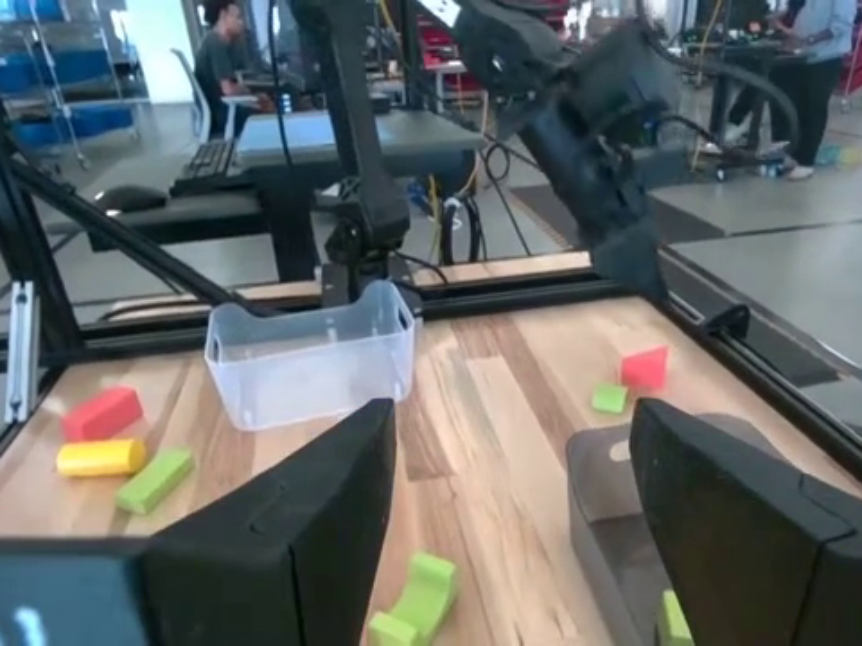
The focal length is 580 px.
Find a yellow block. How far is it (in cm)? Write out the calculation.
Position in the image: (115, 456)
Endpoints: (58, 460), (145, 456)
Size in pixels = sqrt((145 - 58)**2 + (460 - 456)**2) = 87 px
True size ~ 7.0 cm
Depth = focal length * true size / size in pixels = 580 * 7.0 / 87 = 46.7 cm
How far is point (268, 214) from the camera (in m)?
1.043
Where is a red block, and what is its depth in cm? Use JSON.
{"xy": [106, 413], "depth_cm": 53.8}
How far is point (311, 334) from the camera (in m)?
0.666
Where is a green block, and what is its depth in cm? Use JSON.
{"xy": [142, 492], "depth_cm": 46.0}
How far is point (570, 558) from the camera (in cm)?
40.9
